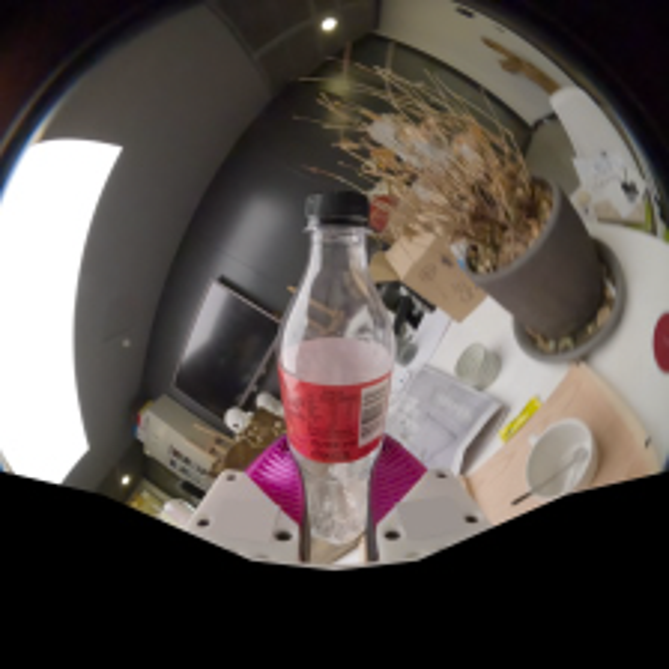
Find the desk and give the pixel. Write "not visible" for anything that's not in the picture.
[500, 353]
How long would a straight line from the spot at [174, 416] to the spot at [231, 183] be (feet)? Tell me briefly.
About 9.4 ft apart.
